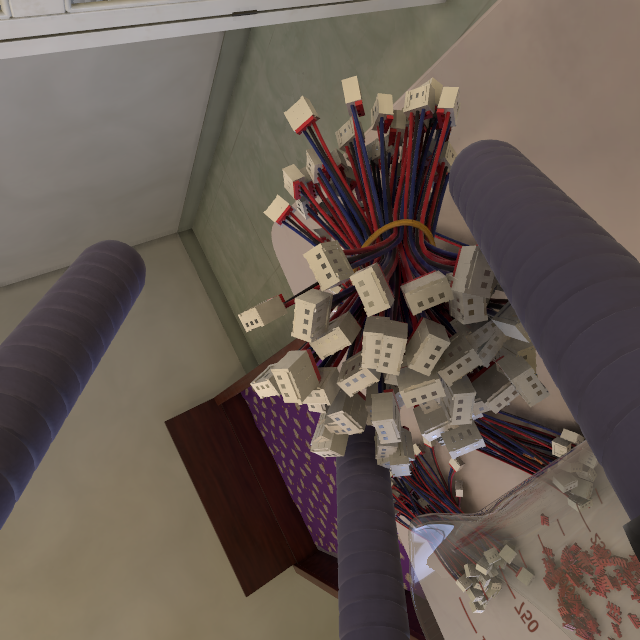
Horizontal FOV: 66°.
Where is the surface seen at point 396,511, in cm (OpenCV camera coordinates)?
(7.5, 18.7, 48.0)

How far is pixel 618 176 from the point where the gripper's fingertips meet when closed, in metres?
0.17

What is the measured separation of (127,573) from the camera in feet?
7.61

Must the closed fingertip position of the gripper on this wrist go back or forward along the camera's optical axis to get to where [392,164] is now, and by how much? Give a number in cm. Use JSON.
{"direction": "forward", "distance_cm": 4.3}

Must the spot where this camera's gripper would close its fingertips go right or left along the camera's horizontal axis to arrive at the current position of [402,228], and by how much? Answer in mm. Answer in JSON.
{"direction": "right", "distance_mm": 28}

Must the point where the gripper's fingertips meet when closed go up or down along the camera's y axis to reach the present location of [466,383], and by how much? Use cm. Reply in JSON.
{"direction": "down", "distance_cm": 2.1}

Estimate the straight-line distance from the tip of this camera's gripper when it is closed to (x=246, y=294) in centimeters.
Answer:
242.6

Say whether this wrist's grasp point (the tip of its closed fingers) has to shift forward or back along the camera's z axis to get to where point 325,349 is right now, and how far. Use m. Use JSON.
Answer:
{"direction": "back", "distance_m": 0.020}

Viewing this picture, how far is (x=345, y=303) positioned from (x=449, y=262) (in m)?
0.04

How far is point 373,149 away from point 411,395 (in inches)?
4.77

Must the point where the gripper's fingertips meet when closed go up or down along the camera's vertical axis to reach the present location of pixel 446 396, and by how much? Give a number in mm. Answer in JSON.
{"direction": "down", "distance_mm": 25}

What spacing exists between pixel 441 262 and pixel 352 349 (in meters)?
0.04

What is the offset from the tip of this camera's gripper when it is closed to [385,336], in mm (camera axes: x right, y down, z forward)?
(16, 9, -29)

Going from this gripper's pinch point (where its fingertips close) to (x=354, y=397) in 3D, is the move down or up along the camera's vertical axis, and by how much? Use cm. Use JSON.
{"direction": "down", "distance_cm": 2.7}

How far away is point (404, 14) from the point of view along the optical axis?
1.05 m

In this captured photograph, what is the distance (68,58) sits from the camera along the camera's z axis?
1342mm

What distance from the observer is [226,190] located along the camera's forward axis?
7.315 feet

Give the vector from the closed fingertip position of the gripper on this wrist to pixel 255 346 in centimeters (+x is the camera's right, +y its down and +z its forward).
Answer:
(-35.8, 15.3, 259.3)

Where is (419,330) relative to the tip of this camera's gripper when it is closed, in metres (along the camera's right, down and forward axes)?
(0.024, 0.008, -0.024)

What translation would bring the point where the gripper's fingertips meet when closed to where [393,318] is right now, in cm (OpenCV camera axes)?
(2.0, 0.5, -1.0)
